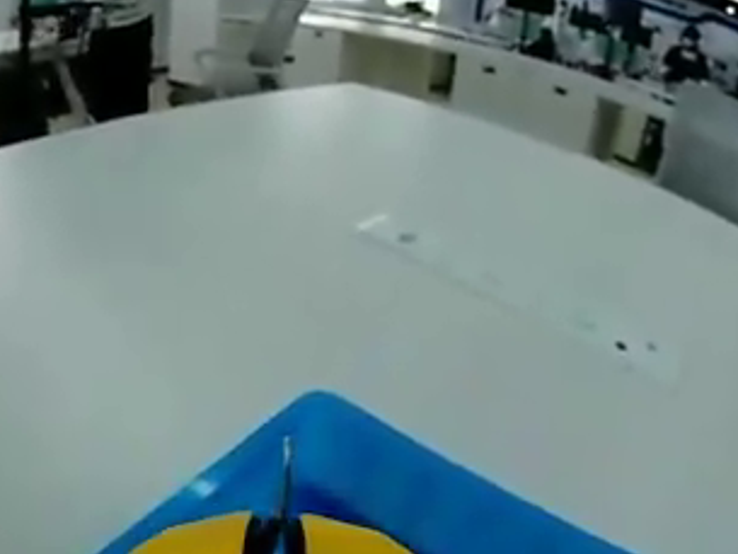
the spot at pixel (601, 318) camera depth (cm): 37.4
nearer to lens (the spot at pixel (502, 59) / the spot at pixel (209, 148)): spot at pixel (209, 148)
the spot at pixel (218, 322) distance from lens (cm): 29.7
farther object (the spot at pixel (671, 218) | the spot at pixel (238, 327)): spot at pixel (671, 218)
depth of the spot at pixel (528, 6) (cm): 369.4
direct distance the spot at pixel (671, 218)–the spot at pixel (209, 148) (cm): 62.7
